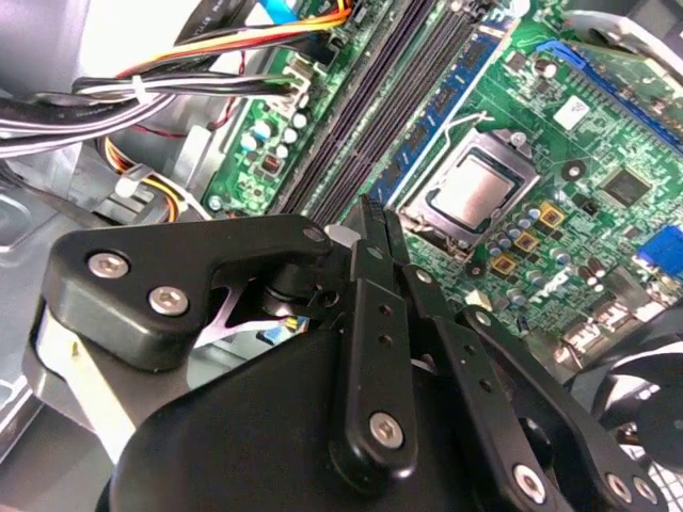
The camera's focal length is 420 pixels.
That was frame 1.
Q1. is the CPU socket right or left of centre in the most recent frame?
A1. Right

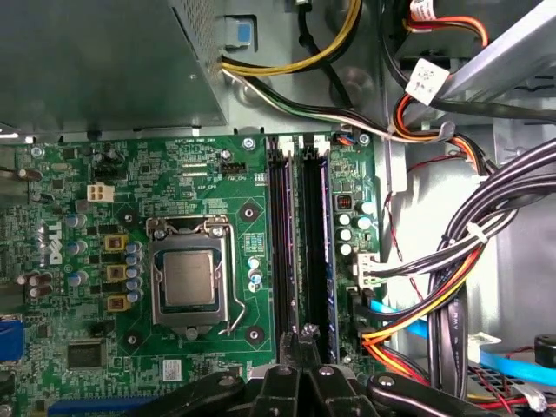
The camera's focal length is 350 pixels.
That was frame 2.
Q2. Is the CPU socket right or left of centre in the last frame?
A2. Left

